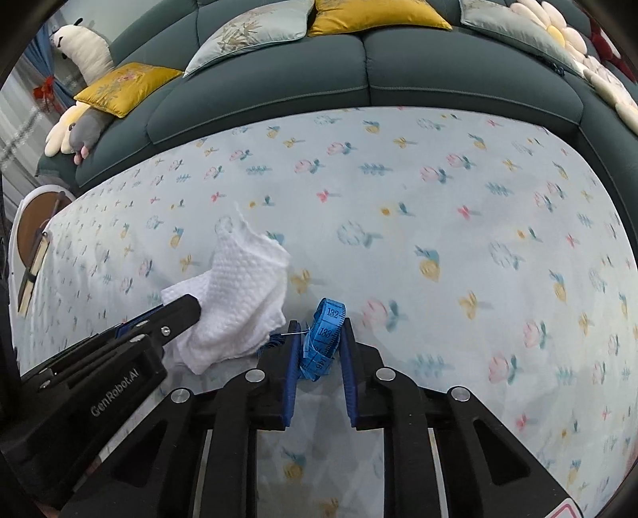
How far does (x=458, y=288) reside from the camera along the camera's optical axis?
12.4 centimetres

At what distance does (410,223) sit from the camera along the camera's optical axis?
0.15 metres

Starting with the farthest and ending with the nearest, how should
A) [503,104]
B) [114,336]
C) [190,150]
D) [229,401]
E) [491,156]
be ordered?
[503,104] → [190,150] → [491,156] → [114,336] → [229,401]

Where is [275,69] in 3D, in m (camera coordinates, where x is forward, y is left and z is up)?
(0.464, 0.114, 0.500)

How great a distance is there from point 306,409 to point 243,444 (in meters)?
0.07

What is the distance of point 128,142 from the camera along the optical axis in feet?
1.97

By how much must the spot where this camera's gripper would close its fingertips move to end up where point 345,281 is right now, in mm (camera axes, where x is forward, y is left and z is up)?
(11, -13, 29)

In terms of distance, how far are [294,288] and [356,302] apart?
0.04 meters

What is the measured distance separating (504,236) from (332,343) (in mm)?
129

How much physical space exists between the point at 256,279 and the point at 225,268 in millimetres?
20

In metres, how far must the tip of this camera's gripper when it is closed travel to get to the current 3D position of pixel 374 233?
0.07

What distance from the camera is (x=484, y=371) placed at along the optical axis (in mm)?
102

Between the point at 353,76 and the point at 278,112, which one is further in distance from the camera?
the point at 278,112

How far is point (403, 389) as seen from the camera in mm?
69

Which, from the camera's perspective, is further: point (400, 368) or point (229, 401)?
point (400, 368)

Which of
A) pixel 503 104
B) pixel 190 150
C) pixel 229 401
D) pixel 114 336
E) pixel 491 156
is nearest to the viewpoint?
pixel 229 401

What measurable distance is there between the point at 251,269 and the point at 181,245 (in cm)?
10.5

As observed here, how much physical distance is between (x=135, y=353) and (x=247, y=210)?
5.37 inches

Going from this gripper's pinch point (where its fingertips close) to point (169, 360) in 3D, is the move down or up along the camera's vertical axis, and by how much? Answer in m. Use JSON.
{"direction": "down", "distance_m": 0.028}

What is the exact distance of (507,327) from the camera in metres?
0.11

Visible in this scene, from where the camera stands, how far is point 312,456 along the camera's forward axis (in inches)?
4.06

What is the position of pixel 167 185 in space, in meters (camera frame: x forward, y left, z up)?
(0.226, 0.171, 0.092)

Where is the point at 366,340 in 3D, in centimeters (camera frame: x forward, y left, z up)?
(12.4, -2.4, -3.8)

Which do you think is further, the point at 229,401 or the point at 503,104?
the point at 503,104

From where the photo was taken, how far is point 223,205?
0.620ft

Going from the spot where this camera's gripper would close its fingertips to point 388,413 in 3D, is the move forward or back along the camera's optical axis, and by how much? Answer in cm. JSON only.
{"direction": "back", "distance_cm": 6.5}

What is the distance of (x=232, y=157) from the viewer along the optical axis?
0.22 metres
